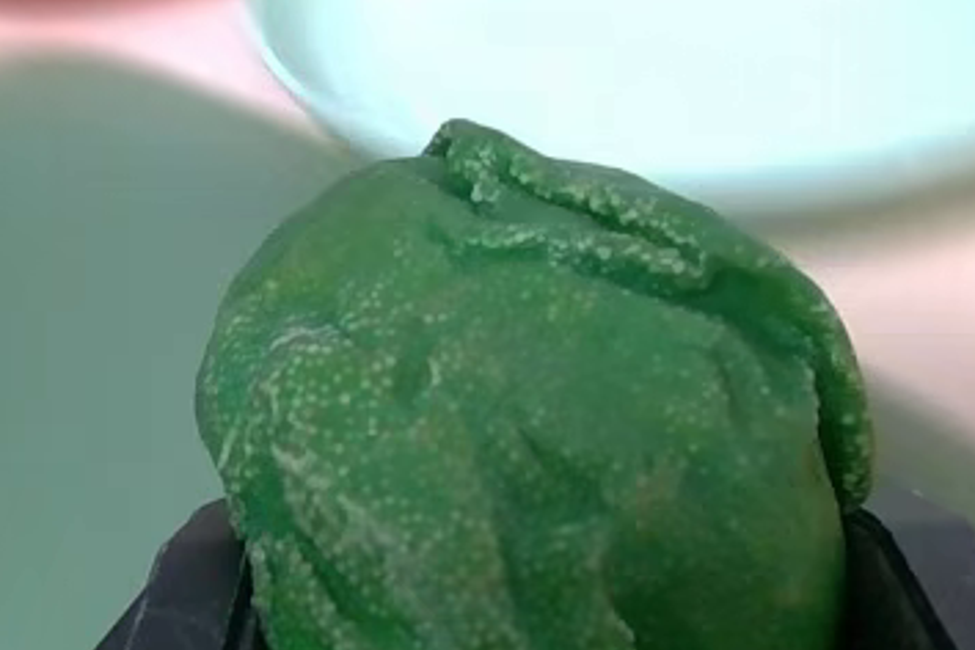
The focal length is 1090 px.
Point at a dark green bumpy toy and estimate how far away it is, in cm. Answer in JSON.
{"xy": [538, 436], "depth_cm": 6.6}
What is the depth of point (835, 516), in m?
0.077
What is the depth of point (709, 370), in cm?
7.2
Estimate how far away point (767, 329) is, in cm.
7.9
